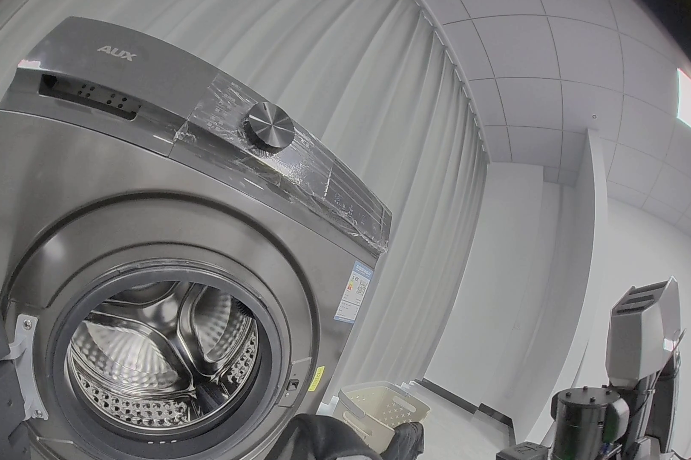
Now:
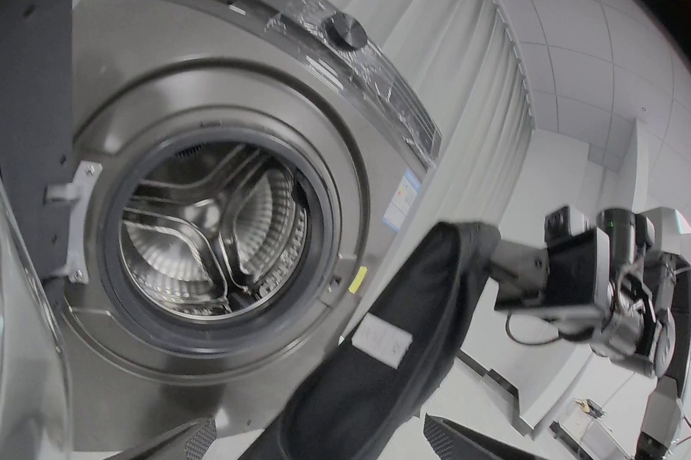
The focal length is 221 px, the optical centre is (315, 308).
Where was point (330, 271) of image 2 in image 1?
[284, 380]
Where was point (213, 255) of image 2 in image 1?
[174, 349]
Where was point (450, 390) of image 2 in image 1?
[440, 437]
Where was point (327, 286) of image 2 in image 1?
[284, 392]
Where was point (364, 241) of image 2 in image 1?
[317, 343]
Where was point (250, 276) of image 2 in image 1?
[215, 364]
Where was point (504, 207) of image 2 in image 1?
[468, 245]
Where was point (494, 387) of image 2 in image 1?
[487, 421]
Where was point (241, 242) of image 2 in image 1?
[202, 332]
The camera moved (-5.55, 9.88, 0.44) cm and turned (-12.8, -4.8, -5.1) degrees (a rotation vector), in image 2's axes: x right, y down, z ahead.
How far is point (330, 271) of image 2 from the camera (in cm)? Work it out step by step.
In image 1: (284, 380)
Lens distortion: small
Without the rotation = (284, 380) rotated by (12.8, 4.8, 5.1) degrees = (300, 326)
Disparity in y = 326 − 271 = 55 px
Pixels from centre = 326 − 308 = 18 px
Depth = (focal length × move down − pixels from centre × move ahead) / disparity = (221 × 9.88 − 18 × 0.44) / 55 = (2183.48 − 7.92) / 55 = 2175.56 / 55 = 39.6 cm
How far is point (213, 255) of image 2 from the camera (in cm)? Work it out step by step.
In image 1: (174, 349)
Lens distortion: too large to triangulate
Depth ≈ 54.1 cm
